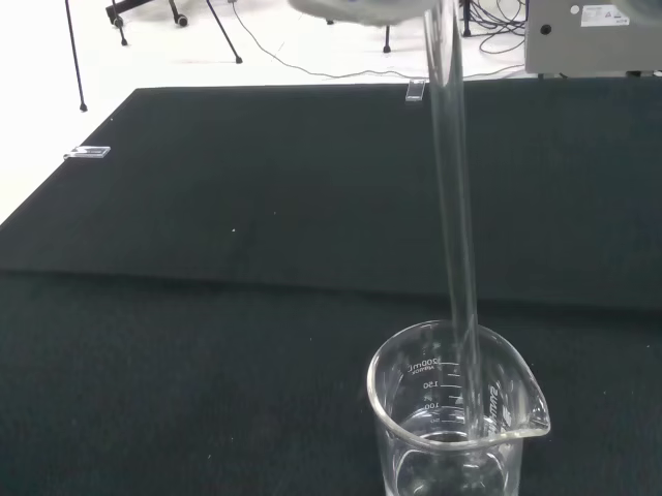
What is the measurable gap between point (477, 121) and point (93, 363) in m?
0.411

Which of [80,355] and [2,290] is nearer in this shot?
[80,355]

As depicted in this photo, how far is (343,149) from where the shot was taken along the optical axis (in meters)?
0.608

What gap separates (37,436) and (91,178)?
0.989 feet

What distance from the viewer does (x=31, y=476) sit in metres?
0.366

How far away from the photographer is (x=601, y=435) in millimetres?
346

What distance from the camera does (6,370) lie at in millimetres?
434

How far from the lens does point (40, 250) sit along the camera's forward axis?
0.537 meters

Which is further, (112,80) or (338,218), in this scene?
(112,80)

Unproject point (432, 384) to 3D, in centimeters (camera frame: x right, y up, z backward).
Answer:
(4.9, -6.8, -31.4)

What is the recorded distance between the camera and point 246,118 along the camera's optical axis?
26.85 inches

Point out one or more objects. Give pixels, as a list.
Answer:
- thin clear glass rod (455, 238)

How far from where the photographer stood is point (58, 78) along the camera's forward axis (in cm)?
290.4

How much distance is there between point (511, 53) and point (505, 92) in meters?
1.953

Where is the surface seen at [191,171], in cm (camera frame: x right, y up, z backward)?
(-13.7, 7.5, -61.0)

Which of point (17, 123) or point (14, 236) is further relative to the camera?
point (17, 123)

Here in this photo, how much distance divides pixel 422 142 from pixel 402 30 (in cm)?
230.3

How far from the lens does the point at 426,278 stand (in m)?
0.456
